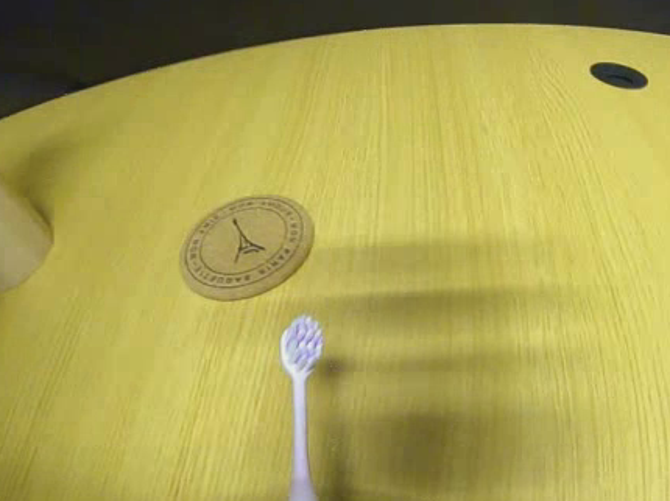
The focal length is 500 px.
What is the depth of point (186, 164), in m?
0.411
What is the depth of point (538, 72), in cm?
36.6
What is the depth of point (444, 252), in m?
0.282
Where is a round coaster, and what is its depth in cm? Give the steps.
Location: (248, 245)
Opposite edges: (184, 278), (307, 217)
Size in pixels = sqrt((307 - 184)^2 + (278 - 217)^2) = 137 px
True size ≈ 9.3 cm
Depth = focal length * true size / size in pixels = 500 * 9.3 / 137 = 33.9 cm
